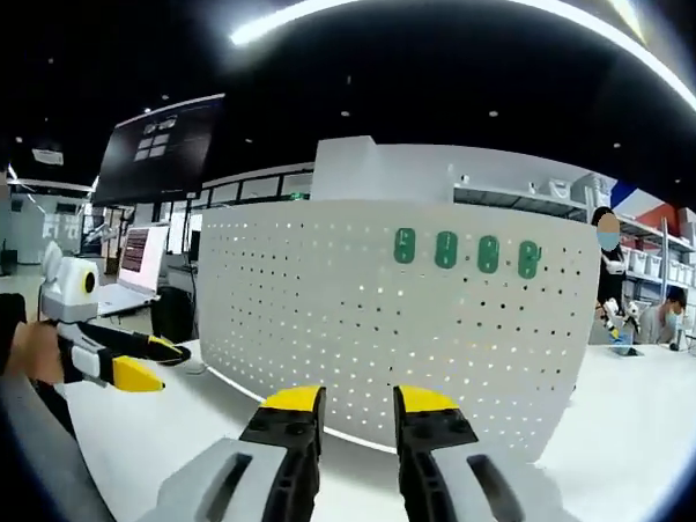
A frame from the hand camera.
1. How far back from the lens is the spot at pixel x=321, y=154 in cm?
The spot at pixel x=321, y=154 sits about 304.6 cm away.
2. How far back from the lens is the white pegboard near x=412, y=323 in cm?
The white pegboard near x=412, y=323 sits about 29.0 cm away.
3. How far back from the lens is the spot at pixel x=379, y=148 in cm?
The spot at pixel x=379, y=148 sits about 288.9 cm away.
